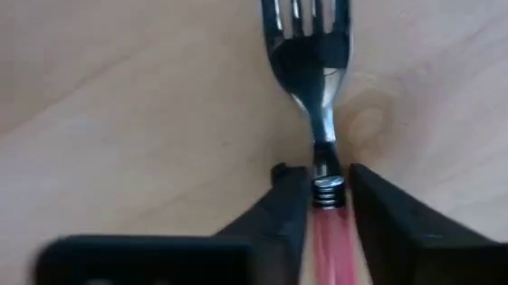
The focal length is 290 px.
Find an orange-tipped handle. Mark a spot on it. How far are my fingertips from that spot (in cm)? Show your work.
Where the fingertips would meet: pixel (319, 176), depth: about 11.0 cm
Orange-tipped handle: pixel (332, 230), depth: about 9.4 cm
Ahead = object depth - fingertip depth = 9.4 - 11.0 = -1.6 cm
Right of the fingertips: about 0.3 cm
Down from the fingertips: about 1.5 cm
Total distance = sqrt(ahead^2 + right^2 + down^2) = sqrt((-1.6)^2 + 0.3^2 + 1.5^2) = 2.2 cm
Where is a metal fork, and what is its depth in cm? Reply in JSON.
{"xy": [309, 58], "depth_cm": 8.2}
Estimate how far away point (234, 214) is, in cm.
10.2
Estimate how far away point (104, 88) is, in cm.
9.6
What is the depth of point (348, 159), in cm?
9.6
